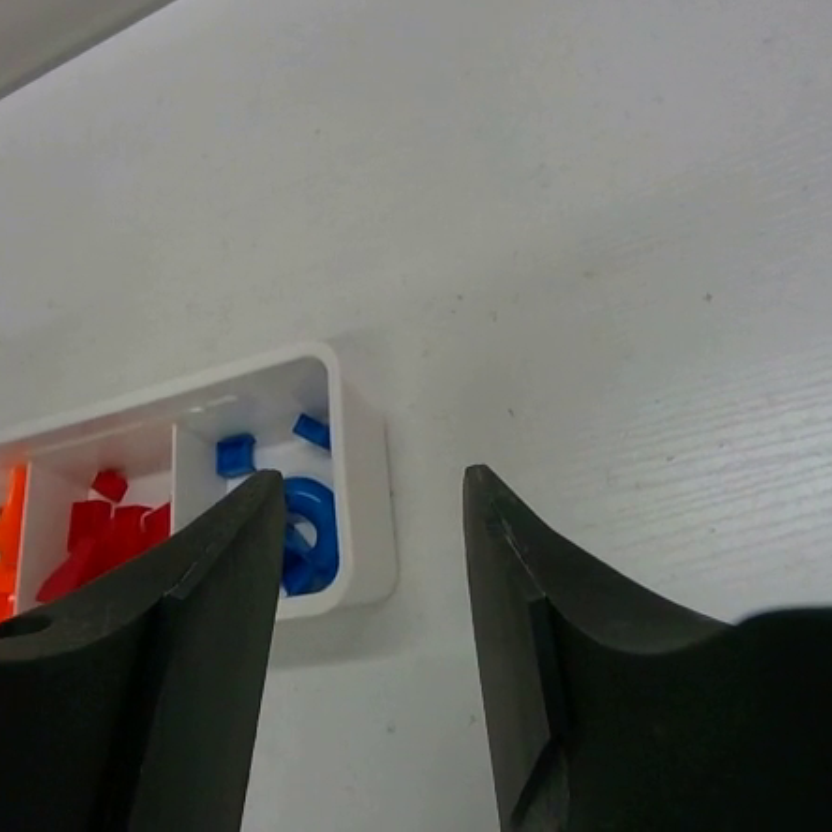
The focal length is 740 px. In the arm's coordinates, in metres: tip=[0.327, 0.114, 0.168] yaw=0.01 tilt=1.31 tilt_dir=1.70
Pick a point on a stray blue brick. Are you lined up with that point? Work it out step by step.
Stray blue brick: at (310, 428)
Going straight down, the gripper lands at: (557, 582)
Error right in the image ≈ -0.094 m
Error up in the image ≈ 0.068 m
Image right, in the arm's axes = (cos(yaw), sin(yaw)) = (cos(0.01), sin(0.01)) = (1.000, 0.010)
Image up, in the arm's axes = (-sin(yaw), cos(yaw)) = (-0.010, 1.000)
Move = error right × image right + error up × image up = -0.094 × (1.000, 0.010) + 0.068 × (-0.010, 1.000) = (-0.095, 0.067) m
New position = tip + move = (0.327, 0.114) + (-0.095, 0.067) = (0.232, 0.181) m
Length of the move = √((-0.095)² + 0.067²) = 0.116 m
Lined up (within 0.02 m)? 0.116 ≥ 0.02, so no
